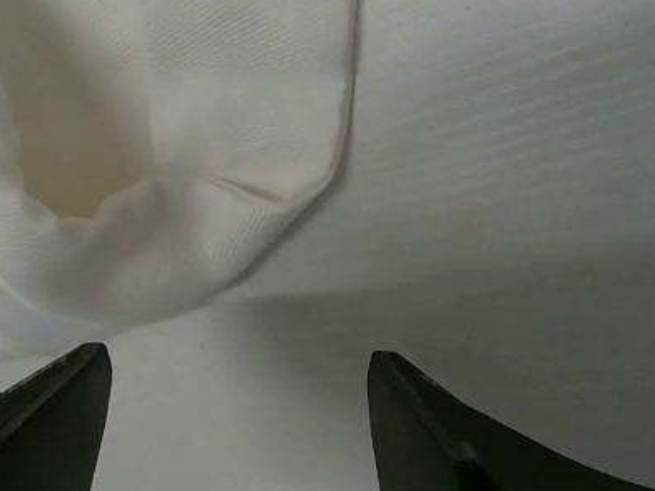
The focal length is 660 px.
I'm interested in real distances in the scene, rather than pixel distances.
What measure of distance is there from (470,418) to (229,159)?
90 millimetres

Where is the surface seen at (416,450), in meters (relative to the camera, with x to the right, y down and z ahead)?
(0.015, 0.034, 0.107)

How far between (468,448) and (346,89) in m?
0.083

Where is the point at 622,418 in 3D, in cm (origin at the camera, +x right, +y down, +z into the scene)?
(6.4, 3.8, 14.7)

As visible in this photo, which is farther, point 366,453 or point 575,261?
point 366,453

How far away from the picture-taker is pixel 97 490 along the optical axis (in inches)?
10.03

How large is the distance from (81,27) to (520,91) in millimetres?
109

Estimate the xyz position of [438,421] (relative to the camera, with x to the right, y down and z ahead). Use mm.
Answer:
(17, 27, 100)

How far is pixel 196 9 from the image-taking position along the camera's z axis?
0.151 metres

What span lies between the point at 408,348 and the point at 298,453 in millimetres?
57

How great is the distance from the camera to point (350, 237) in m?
0.158

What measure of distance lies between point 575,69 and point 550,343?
0.189 ft

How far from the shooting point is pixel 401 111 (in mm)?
141

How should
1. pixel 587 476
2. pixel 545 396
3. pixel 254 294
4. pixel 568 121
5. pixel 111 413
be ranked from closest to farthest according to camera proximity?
pixel 587 476
pixel 568 121
pixel 545 396
pixel 254 294
pixel 111 413

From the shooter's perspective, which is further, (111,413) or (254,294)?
(111,413)

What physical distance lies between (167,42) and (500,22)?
0.077 m

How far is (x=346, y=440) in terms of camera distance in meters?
0.184

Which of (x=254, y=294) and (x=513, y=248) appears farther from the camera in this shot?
(x=254, y=294)

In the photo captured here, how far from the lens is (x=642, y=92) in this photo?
122mm

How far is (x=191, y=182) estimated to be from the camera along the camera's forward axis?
6.60 inches

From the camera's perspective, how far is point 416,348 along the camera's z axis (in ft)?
0.532

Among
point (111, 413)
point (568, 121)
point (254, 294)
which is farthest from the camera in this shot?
point (111, 413)

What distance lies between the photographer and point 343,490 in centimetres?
19.3
